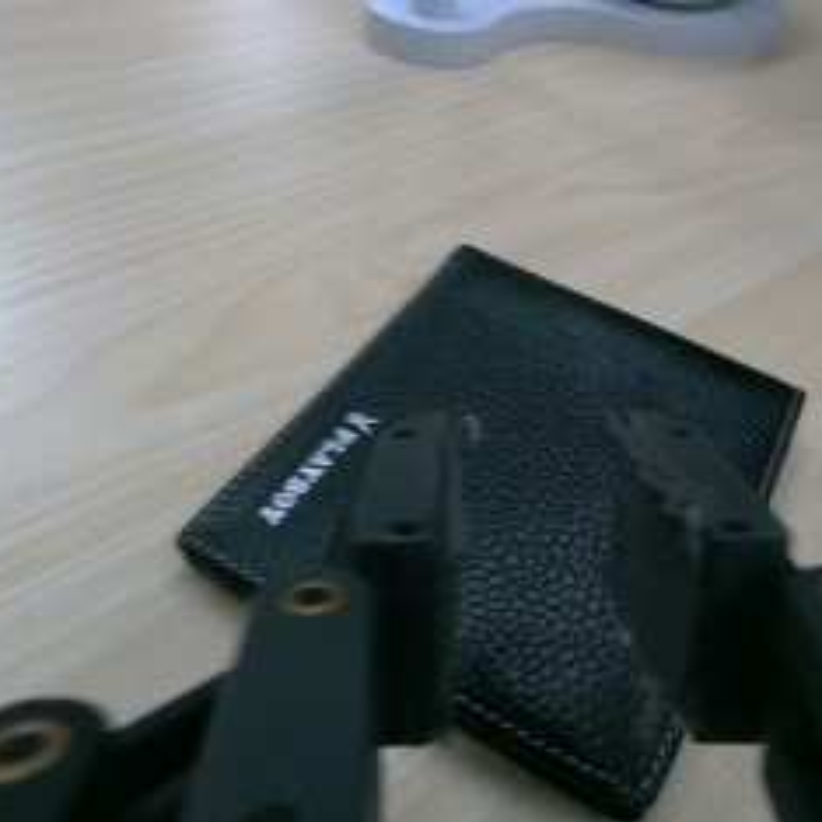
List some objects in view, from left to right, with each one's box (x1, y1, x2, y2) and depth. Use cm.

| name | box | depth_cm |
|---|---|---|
| black leather wallet | [178, 248, 805, 822] | 13.3 |
| black plastic part | [332, 413, 472, 745] | 9.5 |
| black plastic part | [616, 413, 794, 742] | 9.2 |

